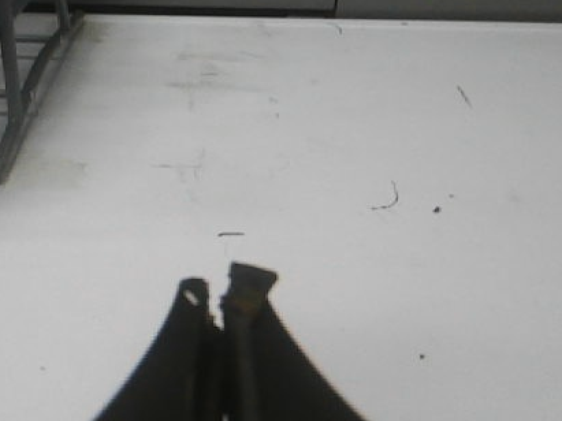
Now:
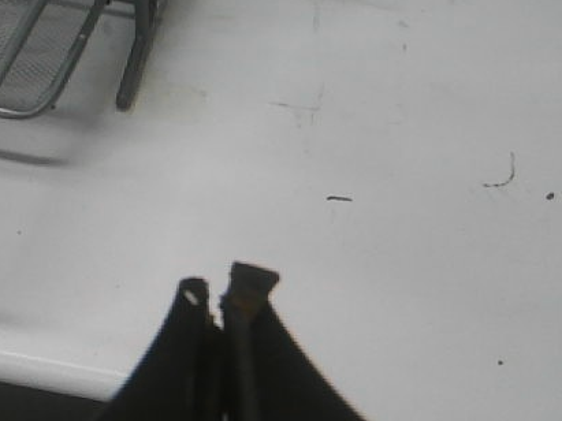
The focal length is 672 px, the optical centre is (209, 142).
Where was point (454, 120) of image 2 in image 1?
[334, 163]
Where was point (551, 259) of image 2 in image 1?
[451, 258]
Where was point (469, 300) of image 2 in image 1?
[378, 302]
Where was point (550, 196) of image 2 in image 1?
[436, 210]
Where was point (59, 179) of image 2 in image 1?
out of view
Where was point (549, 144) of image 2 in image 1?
[425, 172]
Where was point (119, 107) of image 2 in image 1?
out of view
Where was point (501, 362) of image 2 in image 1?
[422, 356]
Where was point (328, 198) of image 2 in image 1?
[220, 235]
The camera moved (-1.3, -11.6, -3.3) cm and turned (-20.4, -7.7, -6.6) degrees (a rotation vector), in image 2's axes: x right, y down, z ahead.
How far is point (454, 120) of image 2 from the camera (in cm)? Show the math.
Match in image 1: (334, 163)
Lens distortion: small
Without the rotation = (334, 163) rotated by (20.4, 7.7, 6.6) degrees = (451, -66)
Disparity in y = -66 - 120 = -186 px
Pixels from centre = -66 - 142 = -208 px
Depth = (focal length · move down - pixels from centre · move ahead) / disparity = (672 · (-11.6) - (-208) · (-3.3)) / (-186) = (-7795.2 - 686.4) / (-186) = -8481.6 / (-186) = 45.6 cm
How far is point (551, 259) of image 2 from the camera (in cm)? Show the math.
Match in image 1: (451, 258)
Lens distortion: small
Without the rotation = (451, 258) rotated by (20.4, 7.7, 6.6) degrees = (556, 50)
Disparity in y = 50 - 259 = -209 px
Pixels from centre = 50 - 142 = -92 px
Depth = (focal length · move down - pixels from centre · move ahead) / disparity = (672 · (-11.6) - (-92) · (-3.3)) / (-209) = (-7795.2 - 303.6) / (-209) = -8098.8 / (-209) = 38.8 cm
